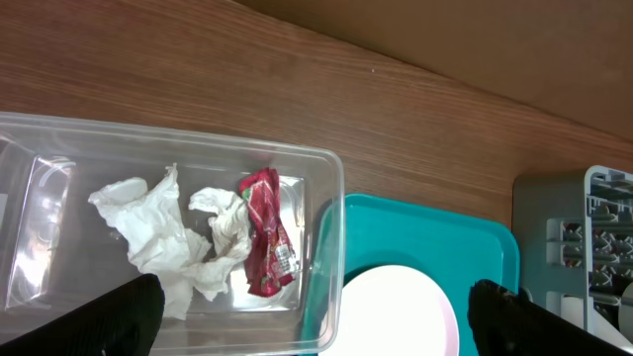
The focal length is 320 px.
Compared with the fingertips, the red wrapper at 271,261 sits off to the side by 50 mm left.
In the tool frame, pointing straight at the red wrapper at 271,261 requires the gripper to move down.
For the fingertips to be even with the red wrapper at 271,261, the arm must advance 199 mm.
